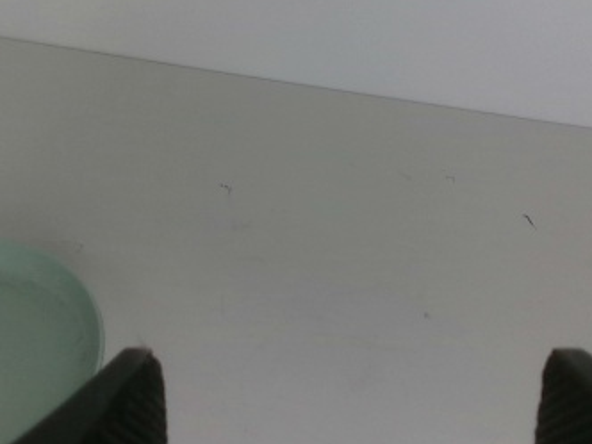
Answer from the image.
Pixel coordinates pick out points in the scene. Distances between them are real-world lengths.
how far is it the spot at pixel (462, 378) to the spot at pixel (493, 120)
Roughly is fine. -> 24 cm.
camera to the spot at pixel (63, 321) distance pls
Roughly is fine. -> 48 cm.
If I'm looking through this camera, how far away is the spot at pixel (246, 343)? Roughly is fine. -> 47 cm.
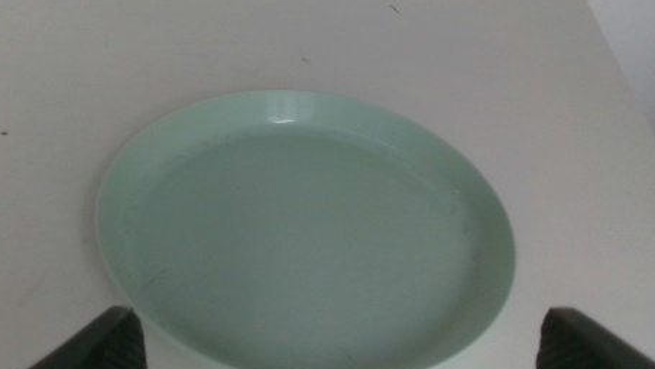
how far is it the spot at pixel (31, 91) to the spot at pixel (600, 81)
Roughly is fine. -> 38 cm.
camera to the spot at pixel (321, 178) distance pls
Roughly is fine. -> 34 cm.
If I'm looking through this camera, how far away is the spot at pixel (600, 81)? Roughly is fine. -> 48 cm.
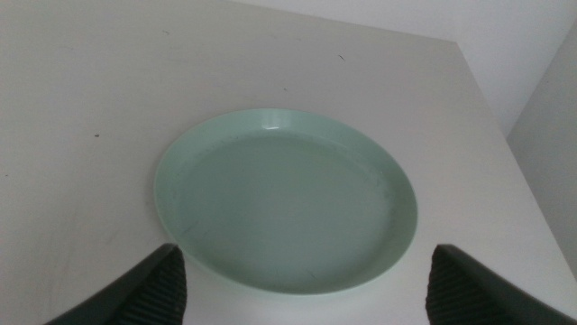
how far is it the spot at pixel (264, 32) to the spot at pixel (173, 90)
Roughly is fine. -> 18 cm.
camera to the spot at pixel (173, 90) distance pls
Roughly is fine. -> 40 cm.
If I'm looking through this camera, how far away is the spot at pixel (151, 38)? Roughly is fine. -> 47 cm.
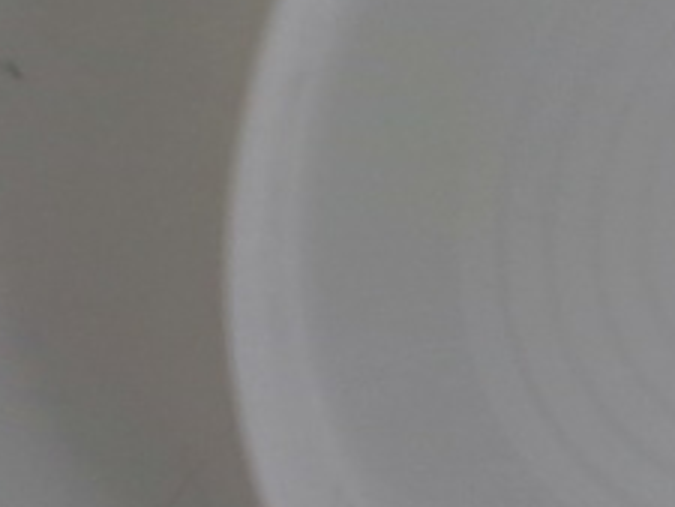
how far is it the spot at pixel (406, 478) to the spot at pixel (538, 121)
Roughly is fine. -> 5 cm.
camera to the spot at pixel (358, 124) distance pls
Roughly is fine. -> 17 cm.
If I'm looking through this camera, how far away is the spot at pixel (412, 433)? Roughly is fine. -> 18 cm.
